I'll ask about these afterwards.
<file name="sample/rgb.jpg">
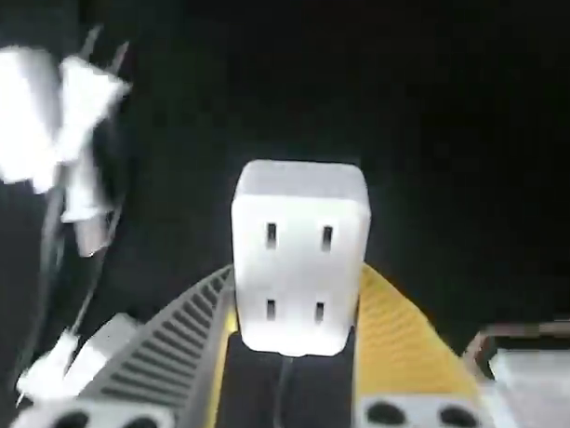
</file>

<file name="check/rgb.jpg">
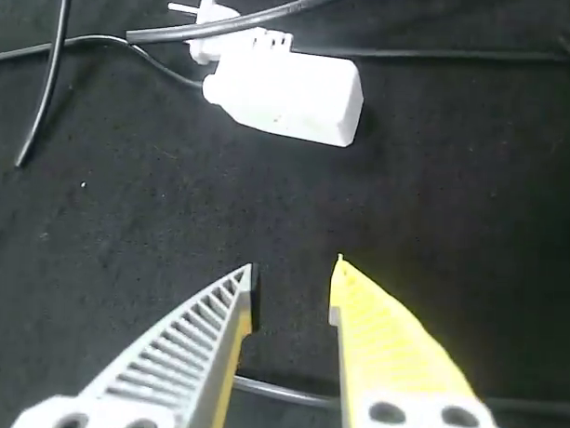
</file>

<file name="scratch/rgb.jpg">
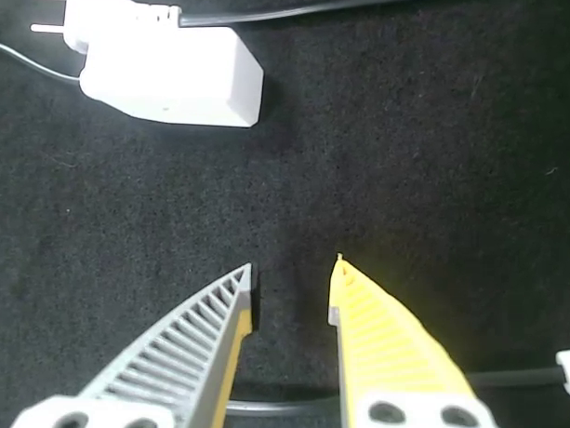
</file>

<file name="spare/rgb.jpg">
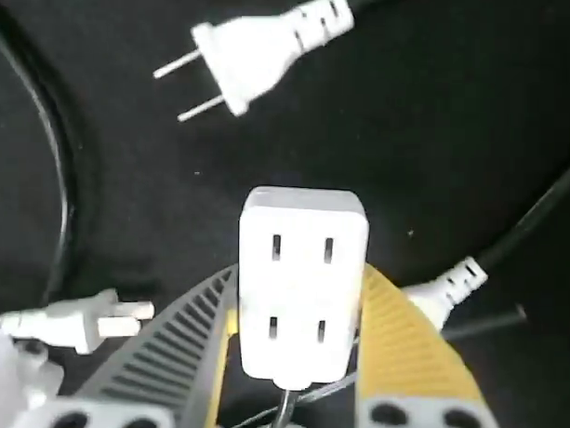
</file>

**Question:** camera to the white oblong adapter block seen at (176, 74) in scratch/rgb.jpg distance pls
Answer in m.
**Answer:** About 0.155 m

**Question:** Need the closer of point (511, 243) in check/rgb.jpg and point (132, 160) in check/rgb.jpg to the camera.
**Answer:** Point (511, 243) in check/rgb.jpg

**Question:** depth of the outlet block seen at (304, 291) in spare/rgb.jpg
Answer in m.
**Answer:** About 0.110 m

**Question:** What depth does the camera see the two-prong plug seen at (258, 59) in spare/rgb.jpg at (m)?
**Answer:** About 0.115 m

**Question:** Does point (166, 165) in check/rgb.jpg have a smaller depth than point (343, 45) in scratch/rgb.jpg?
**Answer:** No

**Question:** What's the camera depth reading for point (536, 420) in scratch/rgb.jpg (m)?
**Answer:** About 0.145 m

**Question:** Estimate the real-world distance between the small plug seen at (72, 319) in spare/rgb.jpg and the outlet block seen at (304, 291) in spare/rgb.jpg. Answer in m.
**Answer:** About 0.079 m

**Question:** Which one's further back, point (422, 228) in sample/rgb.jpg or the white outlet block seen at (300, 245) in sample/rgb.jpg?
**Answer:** Point (422, 228) in sample/rgb.jpg

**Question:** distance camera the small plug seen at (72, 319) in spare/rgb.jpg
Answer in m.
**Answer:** About 0.135 m

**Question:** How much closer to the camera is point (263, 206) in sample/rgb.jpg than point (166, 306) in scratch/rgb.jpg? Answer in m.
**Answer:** 0.086 m

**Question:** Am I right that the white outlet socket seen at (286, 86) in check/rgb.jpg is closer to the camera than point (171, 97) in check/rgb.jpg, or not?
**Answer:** Yes

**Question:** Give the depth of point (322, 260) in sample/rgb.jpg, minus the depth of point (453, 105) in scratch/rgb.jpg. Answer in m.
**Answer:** -0.052 m

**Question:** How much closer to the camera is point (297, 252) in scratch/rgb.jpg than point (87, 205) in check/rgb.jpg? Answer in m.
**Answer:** 0.071 m

